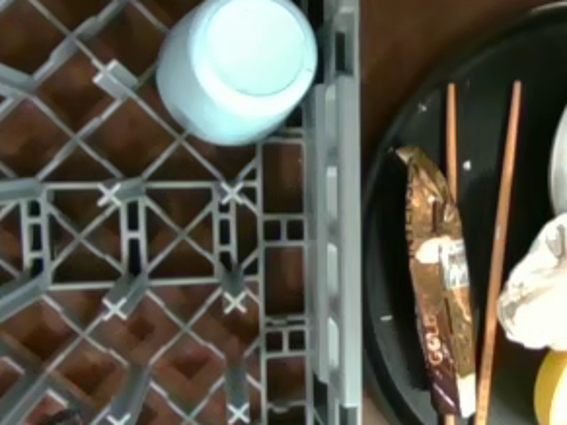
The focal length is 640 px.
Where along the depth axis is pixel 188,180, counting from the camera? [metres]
It's 0.381 metres away.

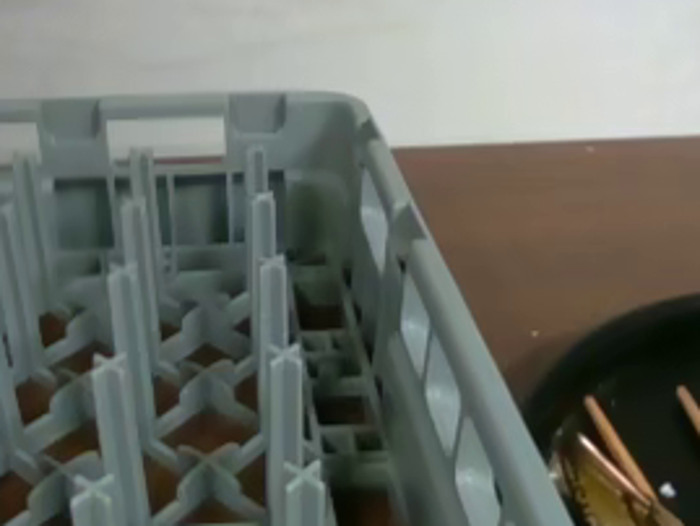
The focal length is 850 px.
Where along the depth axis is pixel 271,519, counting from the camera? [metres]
It's 0.291 metres away.

